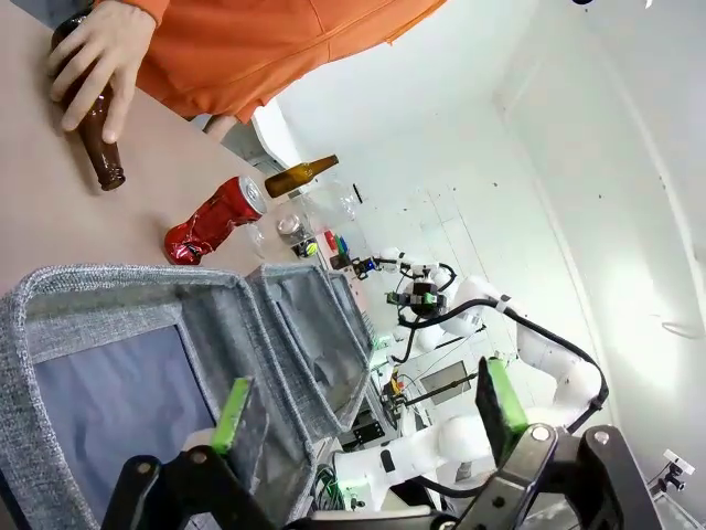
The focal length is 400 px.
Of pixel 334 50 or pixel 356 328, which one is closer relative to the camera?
pixel 334 50

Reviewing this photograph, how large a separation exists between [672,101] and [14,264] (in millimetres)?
2249

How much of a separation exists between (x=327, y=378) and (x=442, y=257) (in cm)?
296.8

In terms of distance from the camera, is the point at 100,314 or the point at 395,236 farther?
the point at 395,236

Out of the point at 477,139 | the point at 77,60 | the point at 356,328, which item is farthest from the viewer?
the point at 477,139

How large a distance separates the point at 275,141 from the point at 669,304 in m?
2.478

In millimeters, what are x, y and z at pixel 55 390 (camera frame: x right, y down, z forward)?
(-190, 75, 196)

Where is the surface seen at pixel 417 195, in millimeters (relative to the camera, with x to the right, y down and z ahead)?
(574, -685, 3542)

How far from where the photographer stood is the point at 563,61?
2.069 metres

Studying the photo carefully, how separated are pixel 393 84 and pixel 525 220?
5.730 ft

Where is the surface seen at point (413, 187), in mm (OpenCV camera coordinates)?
(536, -767, 3547)

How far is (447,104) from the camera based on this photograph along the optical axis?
3.248 metres

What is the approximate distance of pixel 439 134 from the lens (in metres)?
3.489

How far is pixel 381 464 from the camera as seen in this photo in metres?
0.893

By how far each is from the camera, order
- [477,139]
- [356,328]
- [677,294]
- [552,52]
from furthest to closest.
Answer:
[477,139], [552,52], [677,294], [356,328]

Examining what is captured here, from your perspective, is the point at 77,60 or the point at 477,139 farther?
the point at 477,139

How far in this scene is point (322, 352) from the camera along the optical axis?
709 mm

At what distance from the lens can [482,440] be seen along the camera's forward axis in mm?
813

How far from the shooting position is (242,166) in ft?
2.724

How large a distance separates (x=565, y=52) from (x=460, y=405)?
287.0cm

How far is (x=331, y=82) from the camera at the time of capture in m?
2.285

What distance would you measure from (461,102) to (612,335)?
8.098ft

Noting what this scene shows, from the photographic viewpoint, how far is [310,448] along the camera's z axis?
0.386 meters
